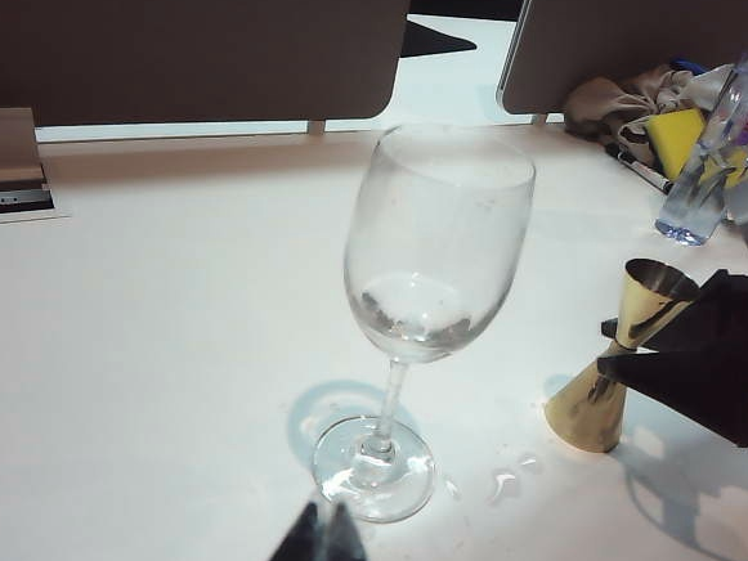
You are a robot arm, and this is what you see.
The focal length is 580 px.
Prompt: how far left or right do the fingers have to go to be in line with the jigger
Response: right: 14.0 centimeters

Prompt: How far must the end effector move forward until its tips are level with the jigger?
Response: 23.7 centimeters

